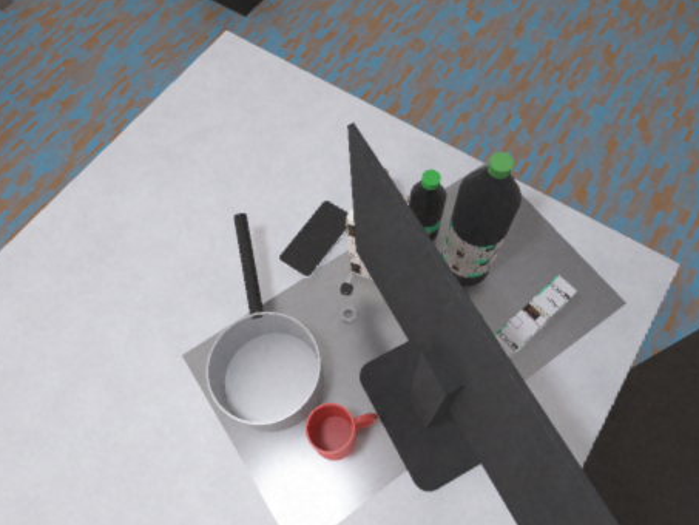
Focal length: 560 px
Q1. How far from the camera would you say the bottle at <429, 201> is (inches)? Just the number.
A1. 35.0

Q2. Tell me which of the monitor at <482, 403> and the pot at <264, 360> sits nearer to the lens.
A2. monitor

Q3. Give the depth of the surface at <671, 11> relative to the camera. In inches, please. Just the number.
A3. 82.7

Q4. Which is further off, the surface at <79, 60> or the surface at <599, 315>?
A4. surface at <79, 60>

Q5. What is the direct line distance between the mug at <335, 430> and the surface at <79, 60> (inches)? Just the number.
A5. 73.7

